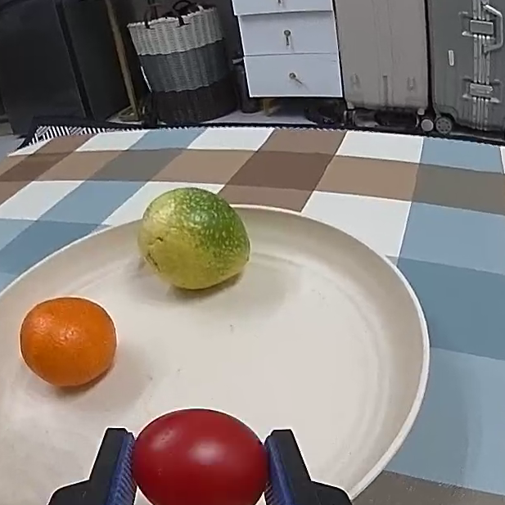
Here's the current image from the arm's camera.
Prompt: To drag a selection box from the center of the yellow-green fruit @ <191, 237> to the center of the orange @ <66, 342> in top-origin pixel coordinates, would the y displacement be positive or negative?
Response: Positive.

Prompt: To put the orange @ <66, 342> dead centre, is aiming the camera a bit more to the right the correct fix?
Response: No.

